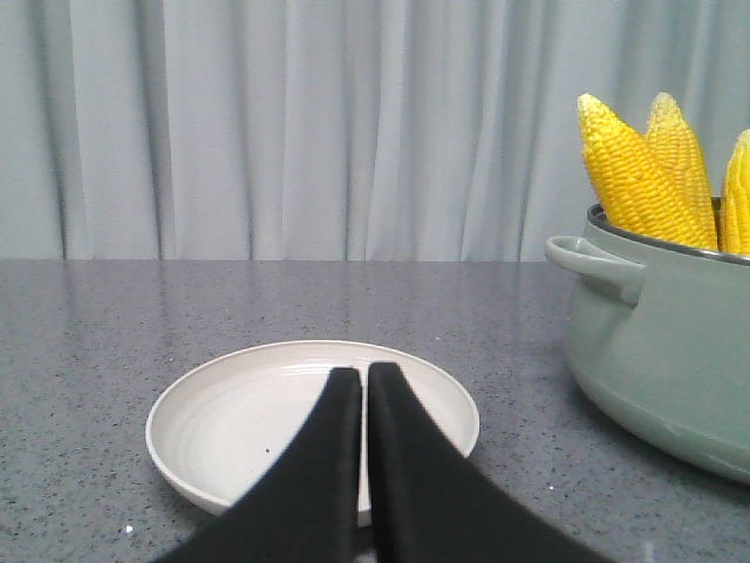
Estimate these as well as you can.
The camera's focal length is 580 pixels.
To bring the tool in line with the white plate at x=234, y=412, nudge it left.
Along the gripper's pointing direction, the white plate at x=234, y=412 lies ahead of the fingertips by 21.4 centimetres.
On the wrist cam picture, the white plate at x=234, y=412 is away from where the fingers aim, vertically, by 16.3 centimetres down.
